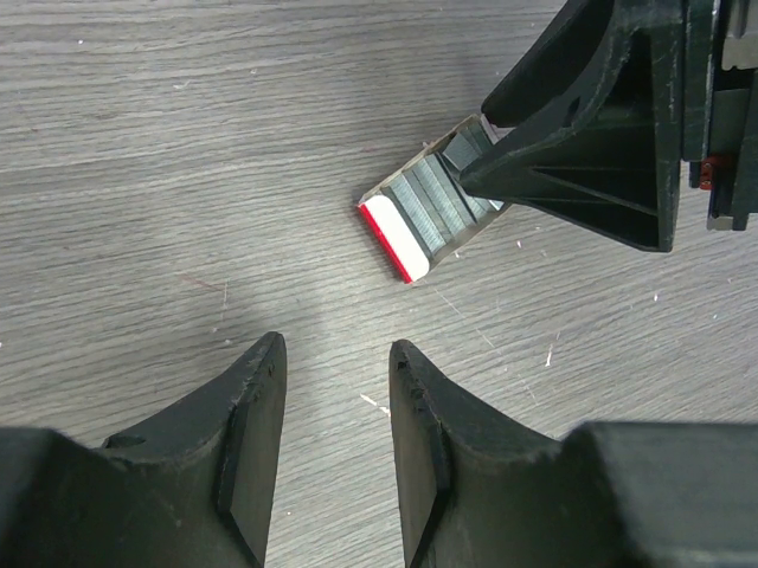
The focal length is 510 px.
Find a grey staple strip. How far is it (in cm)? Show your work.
Location: (424, 227)
Edge pixels: (394, 182), (437, 250)
Size in the image = √((437 − 394)² + (250 − 182)²) = 80 px
Real size ≈ 3.4 cm
Depth = focal length × real size ÷ size in the image = 510 × 3.4 ÷ 80 = 21.7 cm
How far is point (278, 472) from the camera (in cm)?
19.6
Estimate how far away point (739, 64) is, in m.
0.099
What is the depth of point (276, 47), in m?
0.194
